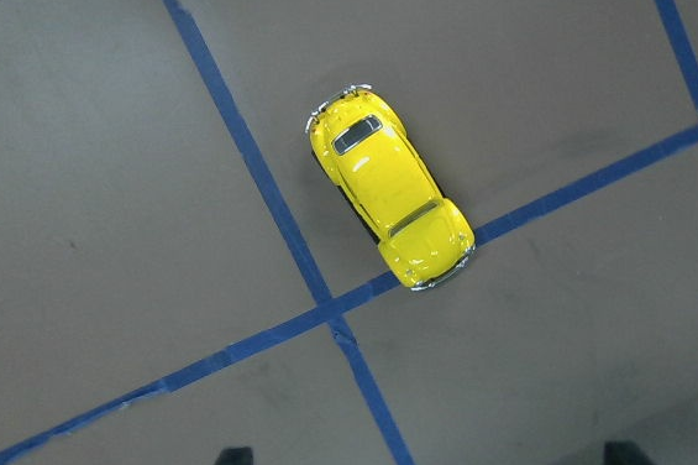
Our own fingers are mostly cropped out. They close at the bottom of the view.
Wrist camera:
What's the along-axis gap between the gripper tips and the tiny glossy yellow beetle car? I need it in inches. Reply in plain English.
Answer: I'd say 5.1 in.
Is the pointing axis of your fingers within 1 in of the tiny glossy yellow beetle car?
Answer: no
